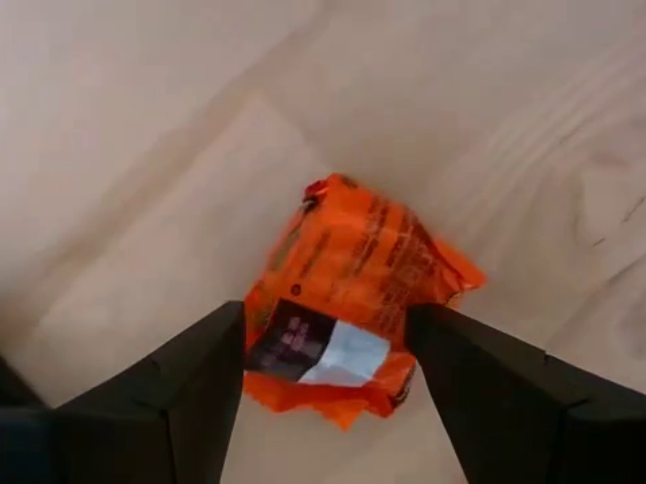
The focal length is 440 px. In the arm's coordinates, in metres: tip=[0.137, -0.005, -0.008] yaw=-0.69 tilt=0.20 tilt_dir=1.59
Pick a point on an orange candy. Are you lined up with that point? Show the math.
Orange candy: pixel (357, 291)
Going straight down, the gripper lands at: (330, 322)
Offset right in the image: about 0.006 m
Offset up in the image: about 0.010 m
Image right, in the arm's axes = (cos(yaw), sin(yaw)) = (cos(-0.69), sin(-0.69)) = (0.771, -0.637)
Image up, in the arm's axes = (-sin(yaw), cos(yaw)) = (0.637, 0.771)
Move = offset right * image right + offset up * image up = 0.006 * (0.771, -0.637) + 0.010 * (0.637, 0.771) = (0.011, 0.004) m
New position = tip + move = (0.137, -0.005) + (0.011, 0.004) = (0.148, -0.001) m
Length of the move = sqrt(0.011^2 + 0.004^2) = 0.012 m
Lined up (within 0.02 m)? 0.012 < 0.02, so yes
